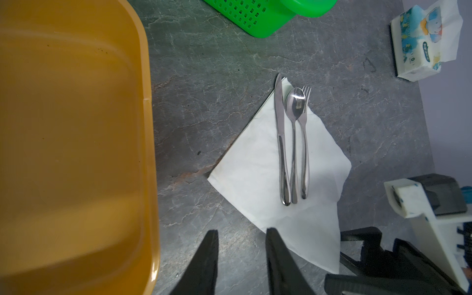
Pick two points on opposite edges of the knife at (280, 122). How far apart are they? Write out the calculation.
True span ≈ 18.4 cm
Endpoints: (277, 76), (286, 205)
Apparent span = √((286 − 277)² + (205 − 76)²) = 129 px
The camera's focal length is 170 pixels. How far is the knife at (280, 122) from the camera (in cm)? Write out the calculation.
Distance from the camera = focal length × true span / apparent span = 170 × 18.4 / 129 = 24.2 cm
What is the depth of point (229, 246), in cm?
20.5
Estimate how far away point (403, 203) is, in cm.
16.3
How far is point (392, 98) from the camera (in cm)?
40.2
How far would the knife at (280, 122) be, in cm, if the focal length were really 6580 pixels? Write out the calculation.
Distance from the camera = focal length × true span / apparent span = 6580 × 18.4 / 129 = 938.5 cm
